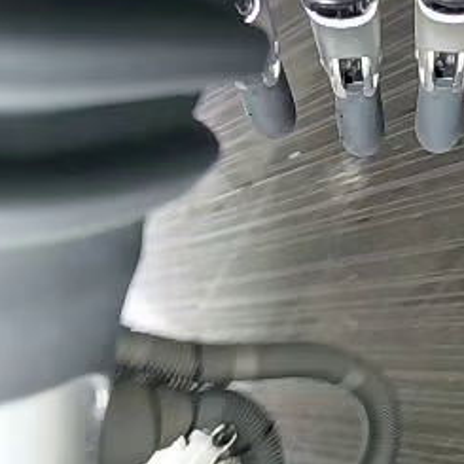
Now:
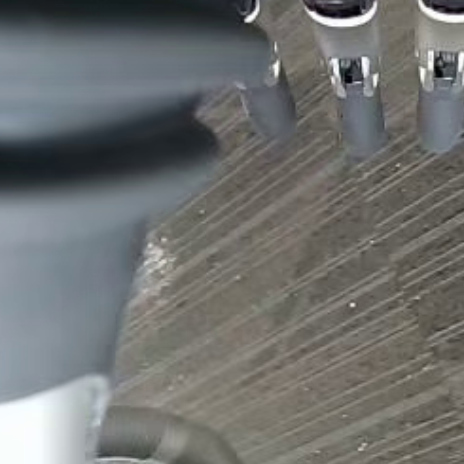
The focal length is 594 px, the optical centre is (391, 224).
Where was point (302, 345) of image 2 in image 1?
[458, 293]
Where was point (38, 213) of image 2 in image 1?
on the gripper
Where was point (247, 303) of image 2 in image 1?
[419, 240]
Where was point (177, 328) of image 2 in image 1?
[357, 237]
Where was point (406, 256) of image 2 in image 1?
out of view
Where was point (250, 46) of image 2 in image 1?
on the gripper
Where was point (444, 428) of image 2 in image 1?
out of view
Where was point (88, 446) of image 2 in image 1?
on the gripper
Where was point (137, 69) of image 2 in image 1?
on the gripper
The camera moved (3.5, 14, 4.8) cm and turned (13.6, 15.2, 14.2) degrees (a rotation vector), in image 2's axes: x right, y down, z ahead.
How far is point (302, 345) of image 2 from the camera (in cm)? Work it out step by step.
Match in image 1: (458, 293)
Lens distortion: small
Without the rotation = (458, 293) rotated by (-13.6, -15.2, -14.2) degrees = (334, 442)
Shift in y = 442 − 345 = 97 px
Pixels from centre = 442 − 224 = 218 px
Depth = (focal length × move down − pixels from centre × move ahead) / shift = (594 × 14 − 218 × 4.8) / 97 = (8316 − 1046.4) / 97 = 7269.6 / 97 = 74.9 cm
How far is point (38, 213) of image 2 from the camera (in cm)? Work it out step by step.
Match in image 1: it moves with the camera, so can't triangulate
Depth ≈ 4.9 cm
